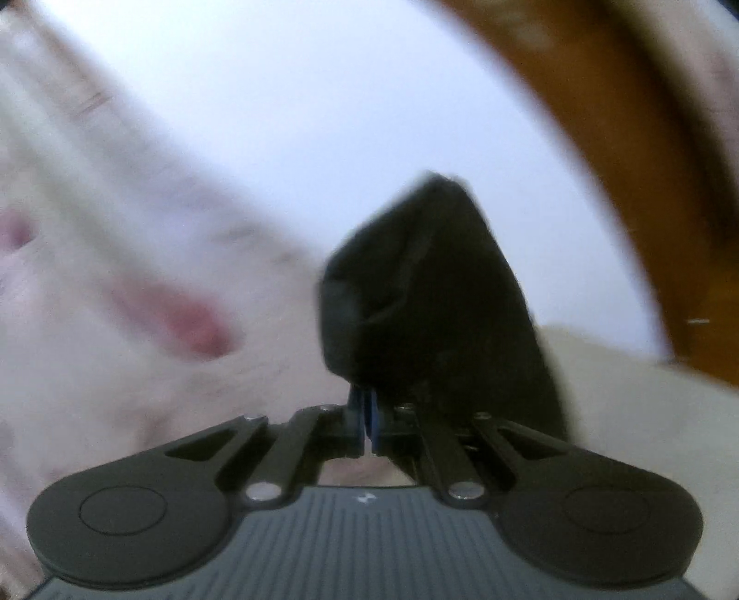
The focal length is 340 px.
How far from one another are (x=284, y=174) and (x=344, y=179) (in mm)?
88

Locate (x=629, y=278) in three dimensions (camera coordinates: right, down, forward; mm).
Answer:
(554, -73, 582)

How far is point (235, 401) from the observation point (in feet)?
1.452

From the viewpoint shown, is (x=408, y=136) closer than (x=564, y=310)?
Yes

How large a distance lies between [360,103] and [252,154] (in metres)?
0.180

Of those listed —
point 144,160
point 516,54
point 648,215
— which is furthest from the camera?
point 648,215

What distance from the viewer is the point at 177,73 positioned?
1.286 ft

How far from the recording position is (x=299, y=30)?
415 mm

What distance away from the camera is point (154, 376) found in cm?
46.0

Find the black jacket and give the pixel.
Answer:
[415, 285]

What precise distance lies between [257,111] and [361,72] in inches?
6.84

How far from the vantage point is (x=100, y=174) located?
372 millimetres

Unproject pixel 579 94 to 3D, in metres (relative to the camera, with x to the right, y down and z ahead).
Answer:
(0.422, -0.440, 0.494)

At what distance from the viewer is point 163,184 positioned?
0.410 meters

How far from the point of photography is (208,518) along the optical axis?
0.045 metres

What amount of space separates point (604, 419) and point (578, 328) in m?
0.330

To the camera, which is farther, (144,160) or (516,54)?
(516,54)

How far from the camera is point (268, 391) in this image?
46.0cm
